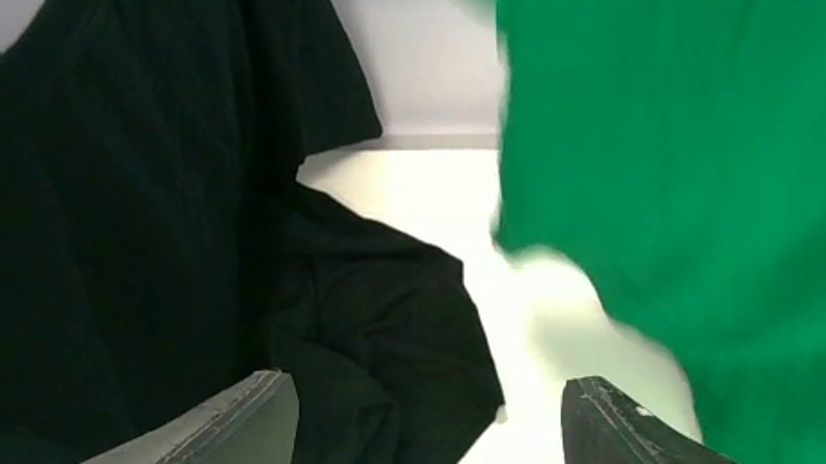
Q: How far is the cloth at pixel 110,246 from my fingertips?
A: 264 millimetres
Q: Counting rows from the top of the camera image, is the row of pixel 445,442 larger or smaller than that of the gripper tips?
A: larger
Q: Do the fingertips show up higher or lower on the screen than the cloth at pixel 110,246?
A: lower
